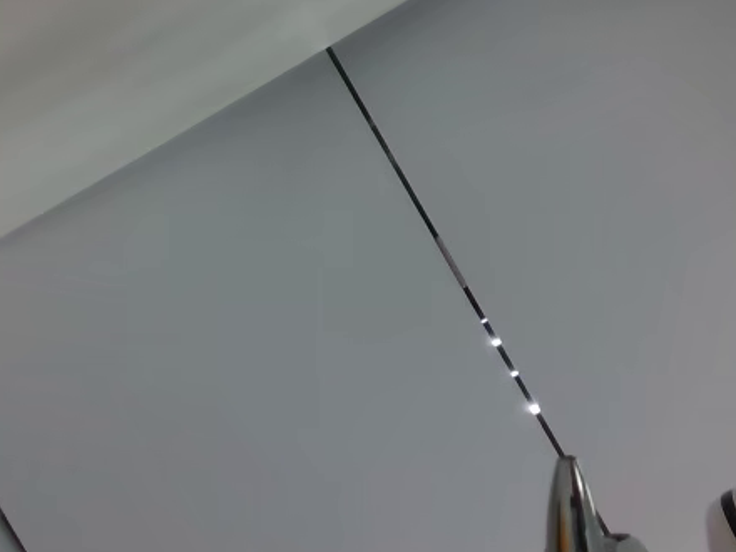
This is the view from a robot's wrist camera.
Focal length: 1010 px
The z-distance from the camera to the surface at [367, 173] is 782 mm.
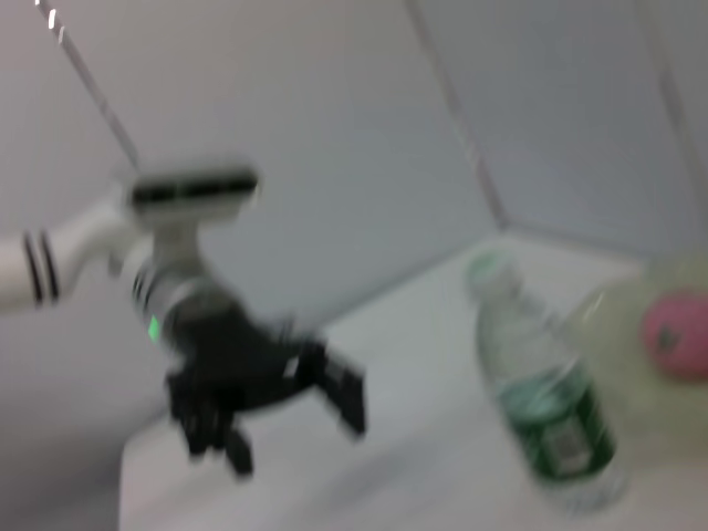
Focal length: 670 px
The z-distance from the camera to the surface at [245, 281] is 896 mm.
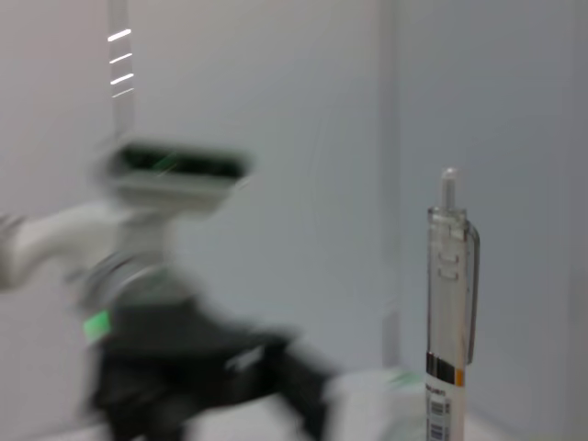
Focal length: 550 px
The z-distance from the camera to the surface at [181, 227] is 823 mm.
